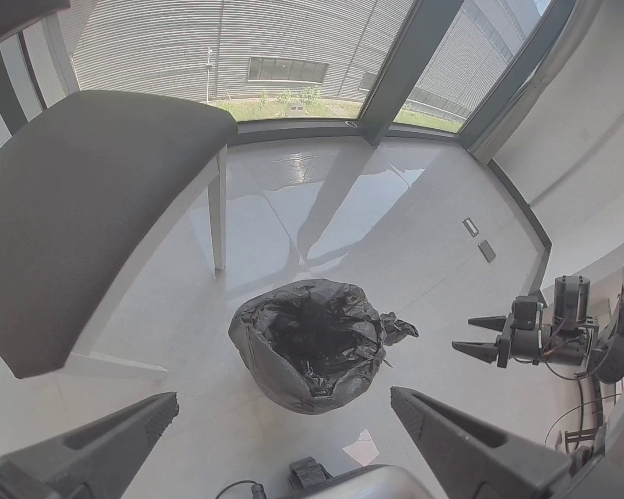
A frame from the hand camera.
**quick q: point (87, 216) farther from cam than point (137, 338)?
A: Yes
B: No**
B

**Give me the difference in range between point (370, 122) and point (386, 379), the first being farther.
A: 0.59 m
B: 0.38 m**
A

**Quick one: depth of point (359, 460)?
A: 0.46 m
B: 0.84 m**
A

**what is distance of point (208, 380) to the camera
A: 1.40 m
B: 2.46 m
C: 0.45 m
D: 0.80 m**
C

